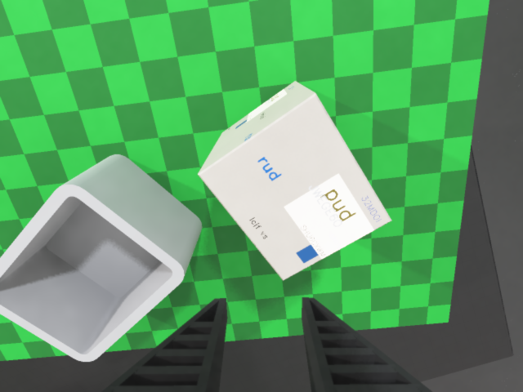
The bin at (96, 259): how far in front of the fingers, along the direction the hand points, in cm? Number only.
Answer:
16.2
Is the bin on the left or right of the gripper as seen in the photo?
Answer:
left
